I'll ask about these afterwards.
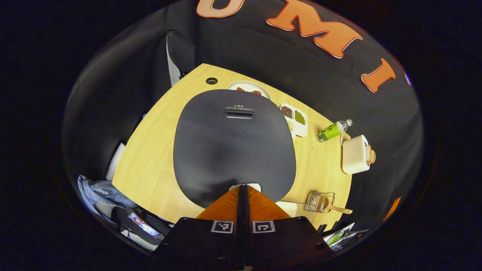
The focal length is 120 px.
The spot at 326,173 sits 47.7 centimetres from the camera.
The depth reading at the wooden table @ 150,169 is 29.3 centimetres.
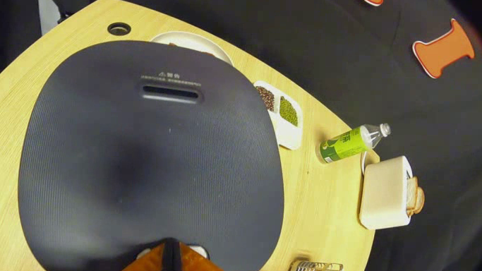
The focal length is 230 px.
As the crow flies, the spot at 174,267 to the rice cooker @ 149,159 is 8.2 centimetres.
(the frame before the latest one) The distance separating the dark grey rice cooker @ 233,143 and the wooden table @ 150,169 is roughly 31.4 centimetres.
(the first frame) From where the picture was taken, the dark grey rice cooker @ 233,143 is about 18.3 centimetres away.
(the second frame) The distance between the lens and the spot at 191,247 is 13.1 centimetres.
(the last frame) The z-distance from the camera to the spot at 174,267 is 9.4 centimetres.
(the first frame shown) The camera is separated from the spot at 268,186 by 16.3 centimetres.
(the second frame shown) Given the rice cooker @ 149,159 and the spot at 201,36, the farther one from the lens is the spot at 201,36.
